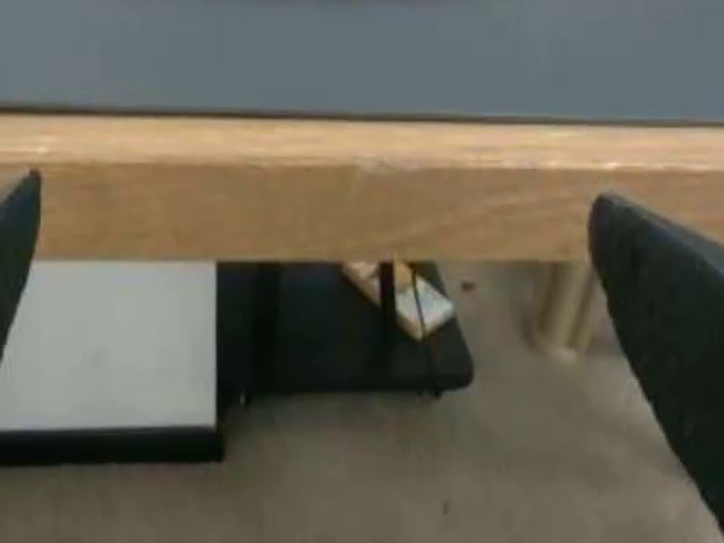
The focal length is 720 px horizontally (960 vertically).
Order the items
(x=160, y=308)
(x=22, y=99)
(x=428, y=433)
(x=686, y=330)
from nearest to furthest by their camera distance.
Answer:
1. (x=686, y=330)
2. (x=22, y=99)
3. (x=160, y=308)
4. (x=428, y=433)

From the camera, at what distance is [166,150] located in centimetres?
18.8

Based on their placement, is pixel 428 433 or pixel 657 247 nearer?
pixel 657 247

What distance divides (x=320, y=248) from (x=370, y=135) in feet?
0.09

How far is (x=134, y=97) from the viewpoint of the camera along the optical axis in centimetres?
19.5

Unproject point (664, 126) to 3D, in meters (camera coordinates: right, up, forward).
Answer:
(0.090, 0.033, 0.228)

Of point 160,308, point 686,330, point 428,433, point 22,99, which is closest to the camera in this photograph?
point 686,330

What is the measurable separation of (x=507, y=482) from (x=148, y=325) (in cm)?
60.3

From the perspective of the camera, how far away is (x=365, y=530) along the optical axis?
109.5 centimetres

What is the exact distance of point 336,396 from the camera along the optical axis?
1.27m

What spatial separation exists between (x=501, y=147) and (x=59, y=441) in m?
1.02

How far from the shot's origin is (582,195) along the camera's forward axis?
0.21 m

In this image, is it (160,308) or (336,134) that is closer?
(336,134)

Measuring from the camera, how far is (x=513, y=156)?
0.680ft

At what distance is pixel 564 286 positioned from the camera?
1.42 metres

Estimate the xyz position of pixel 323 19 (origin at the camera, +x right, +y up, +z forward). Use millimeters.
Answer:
(-14, 65, 245)

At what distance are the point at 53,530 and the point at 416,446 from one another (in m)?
0.58

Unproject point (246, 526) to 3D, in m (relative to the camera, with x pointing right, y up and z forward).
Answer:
(-0.173, -0.283, 1.062)

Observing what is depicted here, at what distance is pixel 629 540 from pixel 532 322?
1.303 feet

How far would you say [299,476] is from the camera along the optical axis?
1140 millimetres

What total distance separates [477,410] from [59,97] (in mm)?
1167

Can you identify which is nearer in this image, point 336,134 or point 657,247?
point 657,247

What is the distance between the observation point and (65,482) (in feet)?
3.48
